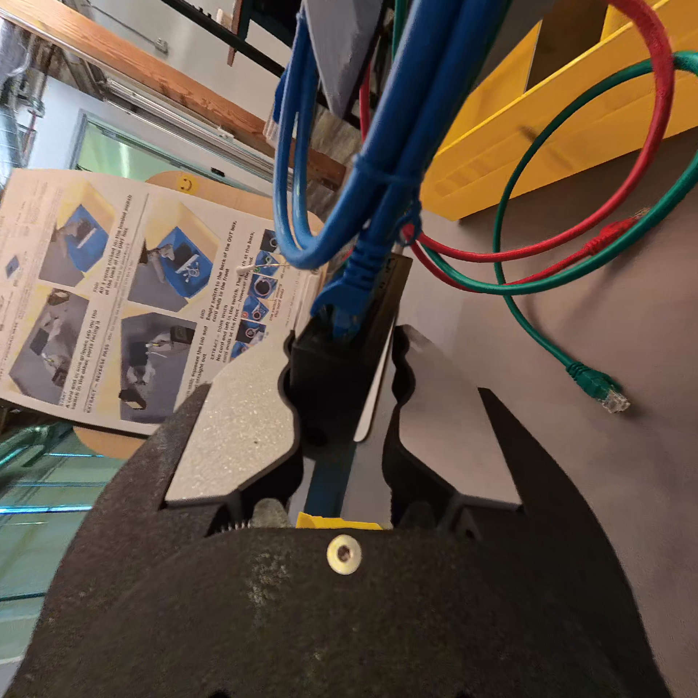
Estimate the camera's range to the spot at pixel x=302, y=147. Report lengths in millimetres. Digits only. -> 98
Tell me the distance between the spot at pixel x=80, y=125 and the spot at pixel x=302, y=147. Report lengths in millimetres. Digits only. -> 4485
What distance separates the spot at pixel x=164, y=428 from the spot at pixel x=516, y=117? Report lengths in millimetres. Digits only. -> 270
